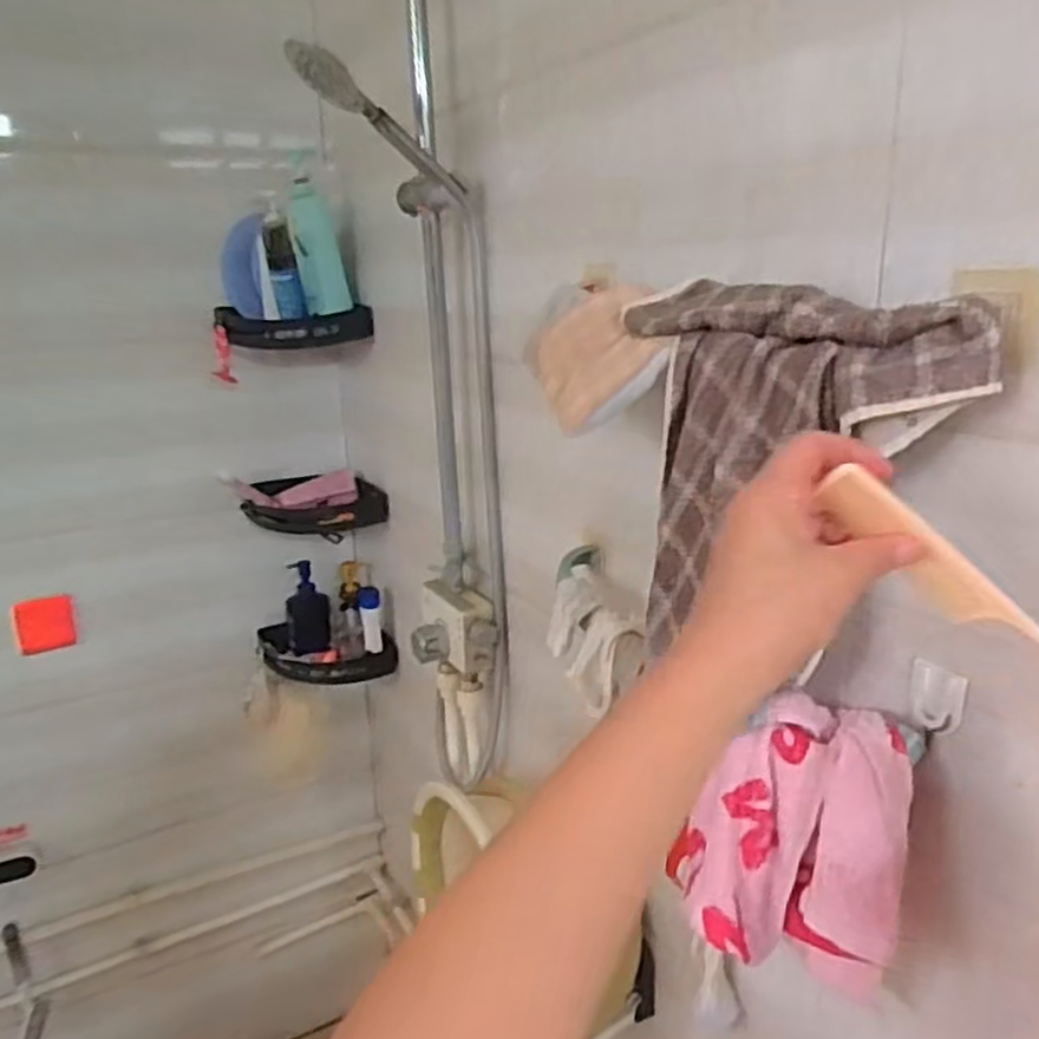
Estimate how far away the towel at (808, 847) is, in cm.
63.4
